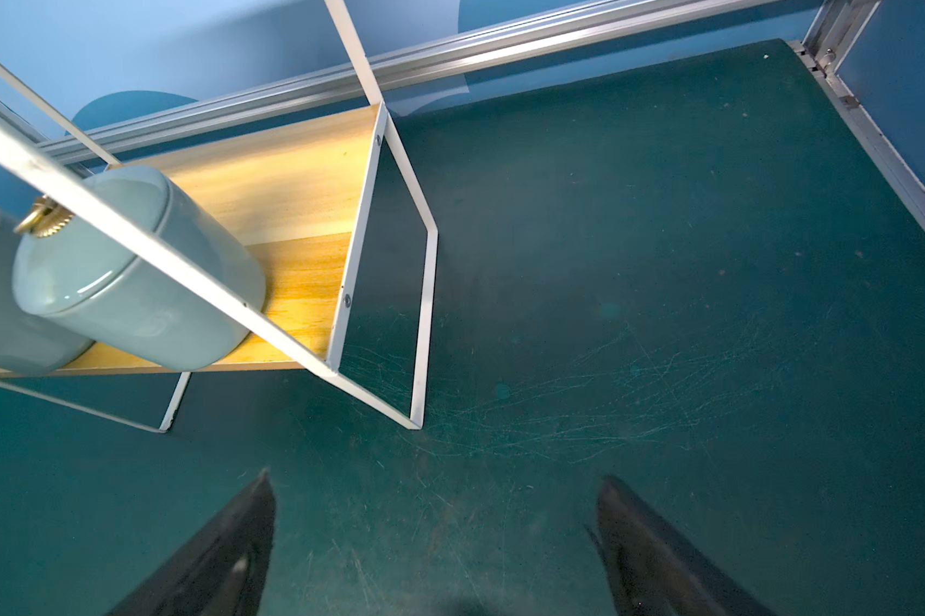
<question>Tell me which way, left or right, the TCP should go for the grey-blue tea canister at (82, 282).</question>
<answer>Left.</answer>
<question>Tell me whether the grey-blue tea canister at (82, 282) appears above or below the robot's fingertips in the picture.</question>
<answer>Above.</answer>
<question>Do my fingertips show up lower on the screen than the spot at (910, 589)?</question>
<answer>No.</answer>
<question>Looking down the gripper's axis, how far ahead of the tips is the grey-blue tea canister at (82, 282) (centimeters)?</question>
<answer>7.5 centimeters.</answer>
